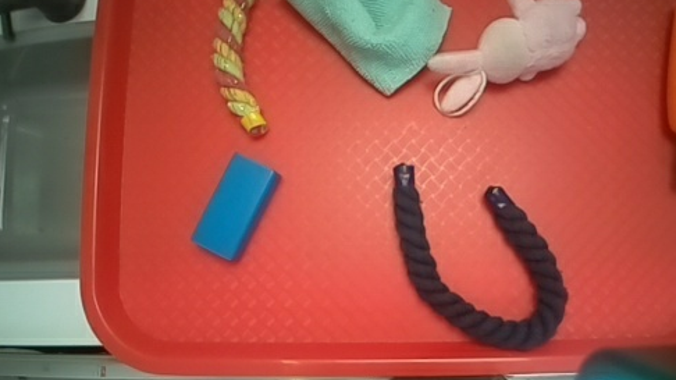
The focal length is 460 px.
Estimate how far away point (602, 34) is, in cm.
30.1
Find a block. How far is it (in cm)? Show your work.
Position in the image: (238, 206)
Edges: (212, 254), (259, 162)
Apparent span = √((259 - 212)² + (254 - 162)²) = 103 px
Real span ≈ 6.2 cm
Distance from the camera = focal length × real span / apparent span = 460 × 6.2 / 103 = 27.7 cm
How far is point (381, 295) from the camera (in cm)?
28.7
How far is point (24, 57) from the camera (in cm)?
29.3
